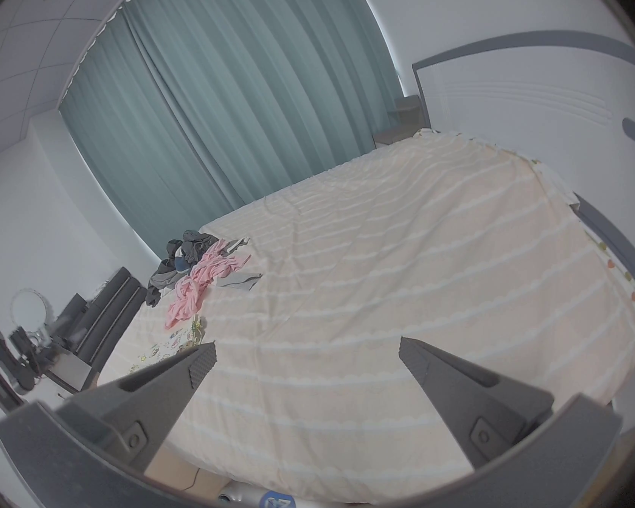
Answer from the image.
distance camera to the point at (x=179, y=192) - 165.2 cm
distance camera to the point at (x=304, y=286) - 52.9 cm
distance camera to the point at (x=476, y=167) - 43.5 cm
